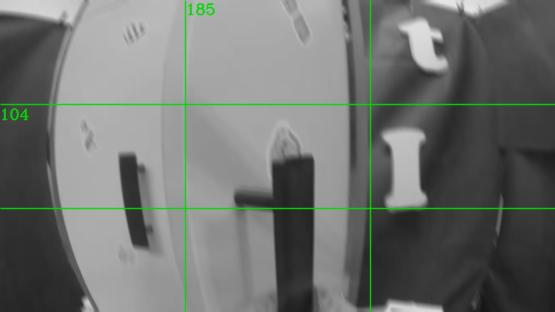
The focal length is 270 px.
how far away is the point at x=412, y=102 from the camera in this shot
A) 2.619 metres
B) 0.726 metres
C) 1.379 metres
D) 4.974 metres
B) 0.726 metres
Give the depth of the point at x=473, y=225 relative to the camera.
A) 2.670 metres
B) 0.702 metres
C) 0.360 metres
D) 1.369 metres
B) 0.702 metres
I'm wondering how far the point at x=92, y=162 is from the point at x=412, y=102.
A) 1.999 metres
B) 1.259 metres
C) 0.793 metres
C) 0.793 metres
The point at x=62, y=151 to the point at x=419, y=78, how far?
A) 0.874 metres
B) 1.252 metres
A) 0.874 metres
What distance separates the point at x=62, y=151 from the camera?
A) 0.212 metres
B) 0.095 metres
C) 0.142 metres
A) 0.212 metres
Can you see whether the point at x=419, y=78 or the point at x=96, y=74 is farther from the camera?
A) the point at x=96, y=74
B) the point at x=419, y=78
B) the point at x=419, y=78
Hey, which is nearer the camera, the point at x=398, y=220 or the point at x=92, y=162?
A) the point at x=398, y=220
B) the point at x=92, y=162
B) the point at x=92, y=162
